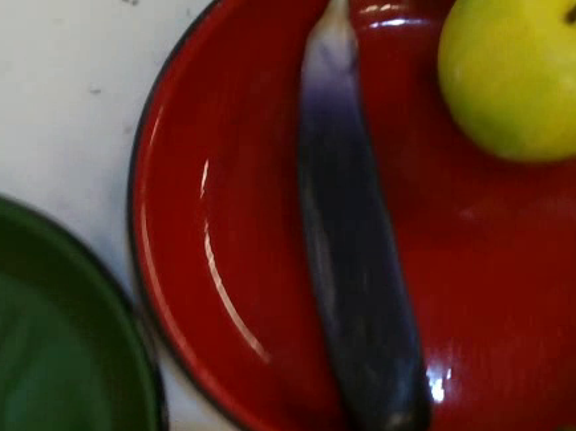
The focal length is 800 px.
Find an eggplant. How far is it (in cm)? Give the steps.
Position in the image: (366, 314)
Endpoints: (305, 240), (391, 222)
Size in pixels = √((391 - 305)² + (240 - 222)²) = 88 px
Real size ≈ 3.4 cm
Distance from the camera = focal length · real size / size in pixels = 800 · 3.4 / 88 = 30.9 cm
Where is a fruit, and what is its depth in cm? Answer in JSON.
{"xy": [540, 73], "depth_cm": 29.5}
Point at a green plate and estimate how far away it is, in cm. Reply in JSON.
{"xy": [45, 425], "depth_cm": 35.5}
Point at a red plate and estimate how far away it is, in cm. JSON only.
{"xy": [519, 255], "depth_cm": 35.2}
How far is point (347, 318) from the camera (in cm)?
31.1
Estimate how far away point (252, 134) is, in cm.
36.8
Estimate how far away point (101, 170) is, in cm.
37.8
